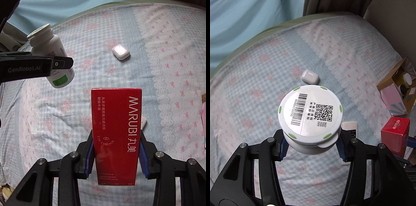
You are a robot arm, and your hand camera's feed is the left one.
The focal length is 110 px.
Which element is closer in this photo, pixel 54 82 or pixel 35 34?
pixel 35 34

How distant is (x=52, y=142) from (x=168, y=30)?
58.5 cm

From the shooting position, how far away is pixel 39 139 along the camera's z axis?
0.37 meters

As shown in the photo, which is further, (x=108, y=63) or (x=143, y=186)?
(x=108, y=63)

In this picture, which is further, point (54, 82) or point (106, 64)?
point (106, 64)

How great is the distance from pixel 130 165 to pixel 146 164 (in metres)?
0.03

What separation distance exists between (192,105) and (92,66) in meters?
0.33

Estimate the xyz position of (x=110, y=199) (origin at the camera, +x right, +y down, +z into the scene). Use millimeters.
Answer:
(13, 292, 245)

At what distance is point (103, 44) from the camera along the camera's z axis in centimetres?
36.9

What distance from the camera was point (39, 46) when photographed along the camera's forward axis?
122 millimetres

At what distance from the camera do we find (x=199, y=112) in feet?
0.75

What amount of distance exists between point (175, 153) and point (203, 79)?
0.791ft

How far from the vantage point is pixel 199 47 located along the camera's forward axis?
9.93 inches

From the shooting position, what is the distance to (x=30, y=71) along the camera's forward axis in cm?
8.6

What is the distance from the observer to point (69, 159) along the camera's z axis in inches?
2.78

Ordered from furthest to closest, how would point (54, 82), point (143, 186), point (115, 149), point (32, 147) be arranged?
1. point (32, 147)
2. point (143, 186)
3. point (54, 82)
4. point (115, 149)

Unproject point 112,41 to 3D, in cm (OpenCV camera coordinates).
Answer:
(2.8, -22.3, 36.2)

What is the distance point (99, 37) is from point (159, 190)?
0.46m

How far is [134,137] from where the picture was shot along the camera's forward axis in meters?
0.09

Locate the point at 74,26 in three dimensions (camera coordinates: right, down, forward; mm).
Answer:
(-153, -376, 453)

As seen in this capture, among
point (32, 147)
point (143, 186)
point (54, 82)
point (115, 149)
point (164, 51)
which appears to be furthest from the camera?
point (32, 147)

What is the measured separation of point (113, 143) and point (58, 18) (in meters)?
1.02

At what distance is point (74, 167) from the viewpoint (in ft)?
0.22
